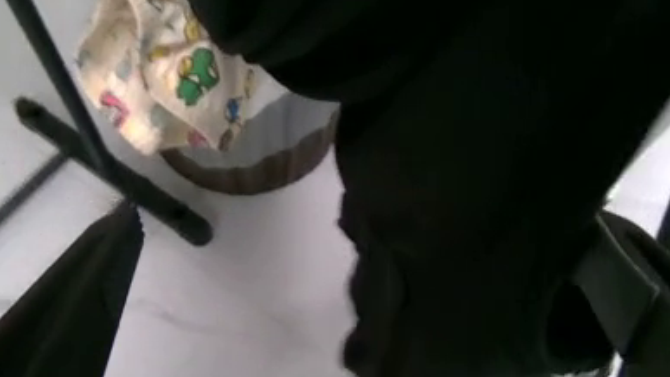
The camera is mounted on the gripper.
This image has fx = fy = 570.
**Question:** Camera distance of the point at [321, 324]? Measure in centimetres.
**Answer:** around 82.1 centimetres

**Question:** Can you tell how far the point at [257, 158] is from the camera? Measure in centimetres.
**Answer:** around 75.0 centimetres

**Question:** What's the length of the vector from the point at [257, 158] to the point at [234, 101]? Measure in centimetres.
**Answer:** around 26.5 centimetres

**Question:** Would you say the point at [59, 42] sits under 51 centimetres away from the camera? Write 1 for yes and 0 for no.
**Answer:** 0

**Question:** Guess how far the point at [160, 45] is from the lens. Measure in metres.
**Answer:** around 0.445 metres

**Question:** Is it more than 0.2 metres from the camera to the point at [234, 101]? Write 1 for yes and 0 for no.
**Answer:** 1

